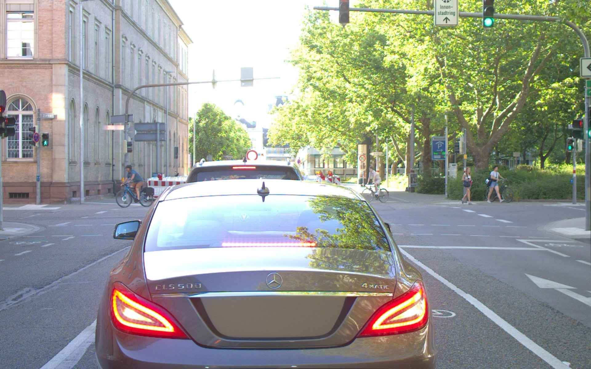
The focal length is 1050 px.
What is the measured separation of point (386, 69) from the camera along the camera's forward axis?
215ft

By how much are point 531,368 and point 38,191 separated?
3859 cm

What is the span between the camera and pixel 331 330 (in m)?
5.07

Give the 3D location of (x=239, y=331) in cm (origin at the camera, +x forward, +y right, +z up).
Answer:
(507, -26, -72)

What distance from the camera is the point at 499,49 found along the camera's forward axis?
46.4 meters

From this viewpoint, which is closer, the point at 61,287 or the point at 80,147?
the point at 61,287

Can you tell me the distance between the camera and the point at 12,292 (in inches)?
527

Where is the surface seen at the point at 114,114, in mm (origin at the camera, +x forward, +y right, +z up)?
(53872, -9166, 3344)

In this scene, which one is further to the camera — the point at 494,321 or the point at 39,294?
the point at 39,294

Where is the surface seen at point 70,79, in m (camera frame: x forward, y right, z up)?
(44.25, -9.37, 4.22)

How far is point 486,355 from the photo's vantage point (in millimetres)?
8764

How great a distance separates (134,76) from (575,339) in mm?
51676

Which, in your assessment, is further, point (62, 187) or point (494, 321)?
point (62, 187)

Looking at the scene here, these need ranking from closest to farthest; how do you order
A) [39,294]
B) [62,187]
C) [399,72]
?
[39,294], [62,187], [399,72]

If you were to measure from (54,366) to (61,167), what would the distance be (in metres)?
37.1

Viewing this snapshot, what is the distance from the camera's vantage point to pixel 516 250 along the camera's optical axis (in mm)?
20727

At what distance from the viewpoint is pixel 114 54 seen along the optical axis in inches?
2126

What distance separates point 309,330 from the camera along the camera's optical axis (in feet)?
16.9

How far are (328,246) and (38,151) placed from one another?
143 feet

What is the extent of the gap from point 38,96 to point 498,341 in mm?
37448

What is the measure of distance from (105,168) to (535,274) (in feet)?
125

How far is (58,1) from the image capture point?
145 feet

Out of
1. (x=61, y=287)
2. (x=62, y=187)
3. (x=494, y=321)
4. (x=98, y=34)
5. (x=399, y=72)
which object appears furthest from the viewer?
(x=399, y=72)
